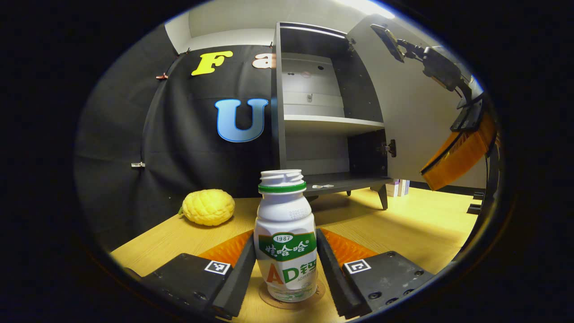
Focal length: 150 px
The spot at pixel 215,111 lies at roughly 72.7 cm from the camera.
The spot at pixel 341,175 has a depth from the camera of 55.3 cm.
Along the camera's viewing axis, the spot at pixel 239,211 is 54.8 cm out.
In this image, the depth of the spot at pixel 355,130 is roughly 45.8 cm.
Between the spot at pixel 391,231 and the spot at pixel 239,268, the object deeper in the scene is the spot at pixel 391,231.
